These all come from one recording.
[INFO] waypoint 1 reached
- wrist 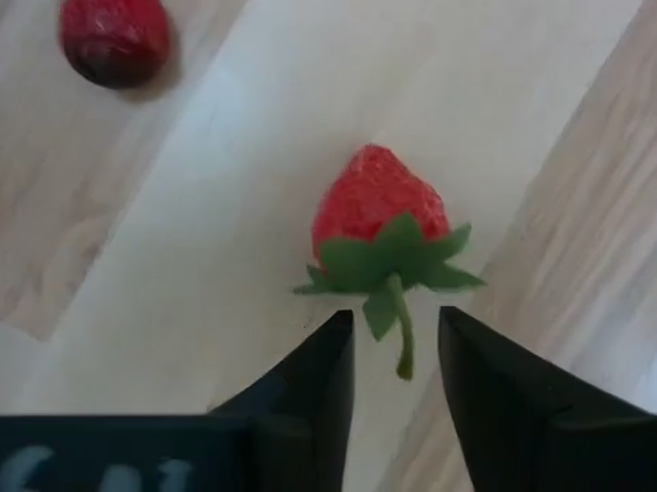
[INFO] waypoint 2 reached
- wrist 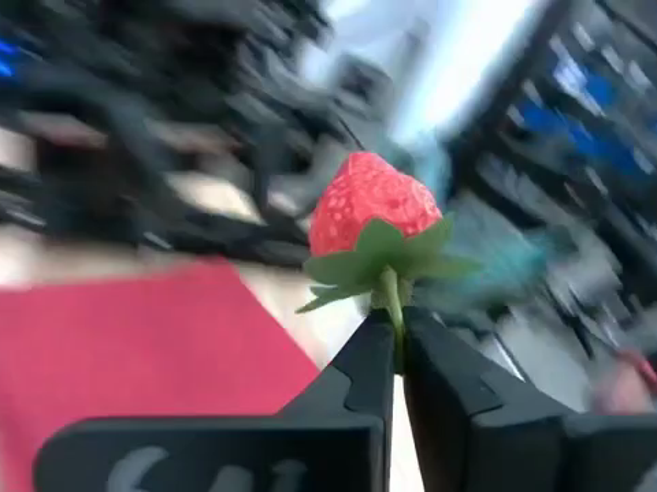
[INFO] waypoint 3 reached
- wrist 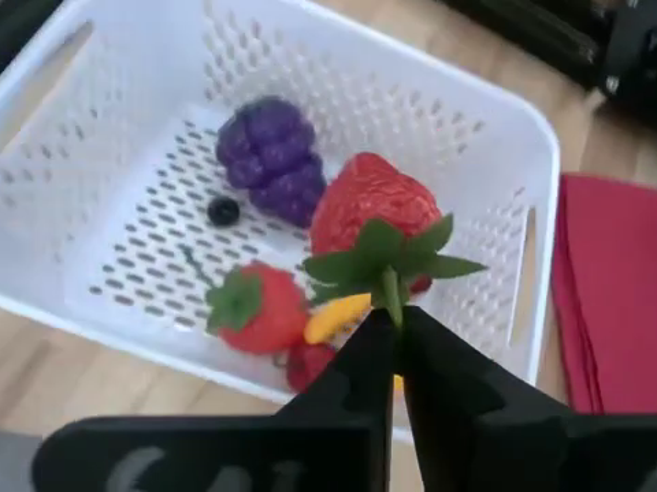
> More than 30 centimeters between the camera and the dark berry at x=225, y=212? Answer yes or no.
No
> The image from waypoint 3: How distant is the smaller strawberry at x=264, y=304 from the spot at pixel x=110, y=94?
10.9 centimeters
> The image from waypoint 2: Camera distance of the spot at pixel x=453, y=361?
7.4 centimeters
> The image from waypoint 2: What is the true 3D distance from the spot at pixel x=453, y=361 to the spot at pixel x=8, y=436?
29.6 centimeters
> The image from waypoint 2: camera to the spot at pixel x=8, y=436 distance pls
26.5 centimeters
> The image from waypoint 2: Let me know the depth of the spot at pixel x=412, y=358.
8.6 centimeters
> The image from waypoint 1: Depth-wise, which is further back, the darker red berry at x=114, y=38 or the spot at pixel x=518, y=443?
The darker red berry at x=114, y=38
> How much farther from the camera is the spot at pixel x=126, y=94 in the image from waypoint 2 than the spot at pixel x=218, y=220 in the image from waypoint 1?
12.8 centimeters
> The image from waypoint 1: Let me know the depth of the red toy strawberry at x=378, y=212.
9.5 centimeters
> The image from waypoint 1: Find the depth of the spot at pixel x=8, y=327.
11.4 centimeters
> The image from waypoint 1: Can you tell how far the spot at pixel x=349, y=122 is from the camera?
11.4 centimeters
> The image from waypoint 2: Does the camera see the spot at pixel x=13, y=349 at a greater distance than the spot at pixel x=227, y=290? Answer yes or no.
No
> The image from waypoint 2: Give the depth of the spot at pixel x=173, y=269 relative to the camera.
43.5 centimeters
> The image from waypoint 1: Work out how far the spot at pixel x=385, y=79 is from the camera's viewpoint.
11.3 centimeters
